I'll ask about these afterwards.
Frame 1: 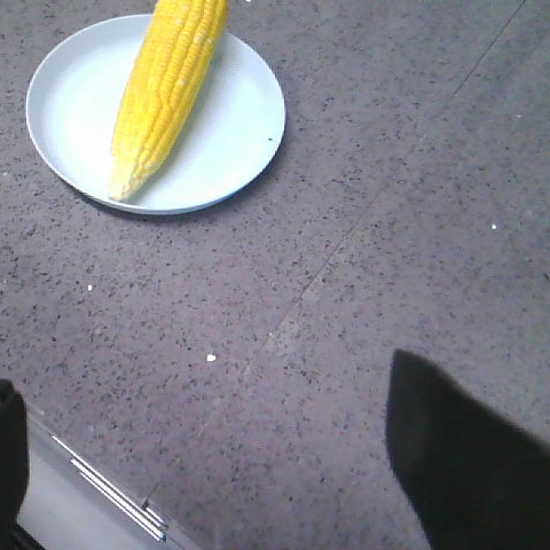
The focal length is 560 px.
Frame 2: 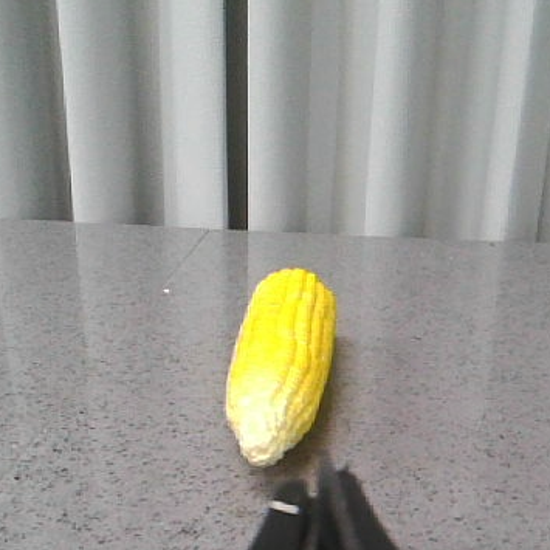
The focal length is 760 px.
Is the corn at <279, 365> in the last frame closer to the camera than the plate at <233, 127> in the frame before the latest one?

yes

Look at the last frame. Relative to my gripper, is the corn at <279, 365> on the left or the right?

left

